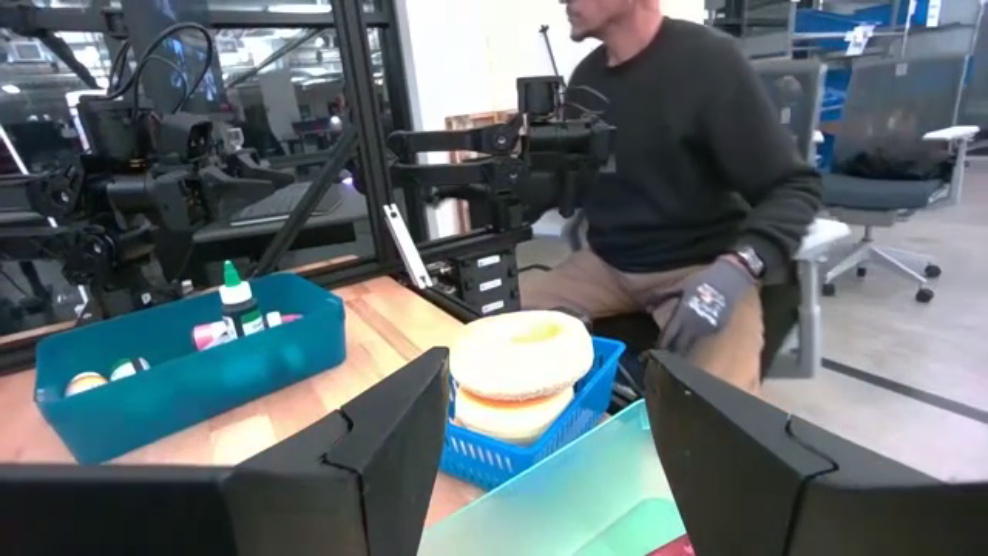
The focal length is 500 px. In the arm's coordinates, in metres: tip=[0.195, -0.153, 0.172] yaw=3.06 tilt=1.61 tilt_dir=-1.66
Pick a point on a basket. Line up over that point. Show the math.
Basket: pixel (539, 425)
Spot straight below the gripper: below the picture
Error right in the picture ~ 0.004 m
Error up in the picture ~ 0.182 m
Picture right, in the arm's axes = (cos(yaw), sin(yaw)) = (cos(3.06), sin(3.06)) = (-0.997, 0.082)
Picture up, in the arm's axes = (-sin(yaw), cos(yaw)) = (-0.082, -0.997)
Move = error right * picture right + error up * picture up = 0.004 * (-0.997, 0.082) + 0.182 * (-0.082, -0.997) = (-0.019, -0.181) m
Target = tip + move = (0.195, -0.153) + (-0.019, -0.181) = (0.176, -0.334) m
Distance to move = sqrt((-0.019)**2 + (-0.181)**2) = 0.182 m
Lined up to begin with (within 0.02 m)? 0.182 >= 0.02, so no
